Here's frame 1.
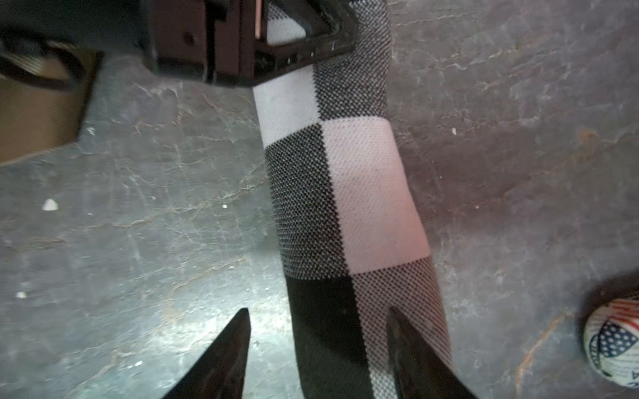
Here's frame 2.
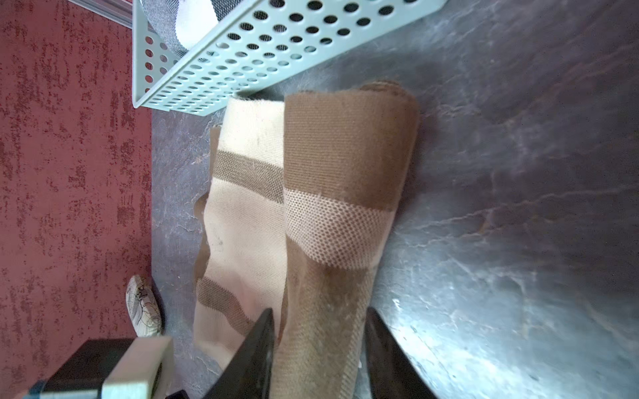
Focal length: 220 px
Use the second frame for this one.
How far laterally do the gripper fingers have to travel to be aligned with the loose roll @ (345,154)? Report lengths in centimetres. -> 1.4 cm to the right, more or less.
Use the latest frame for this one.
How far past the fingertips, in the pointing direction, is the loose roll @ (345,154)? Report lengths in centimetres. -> Approx. 4.4 cm.
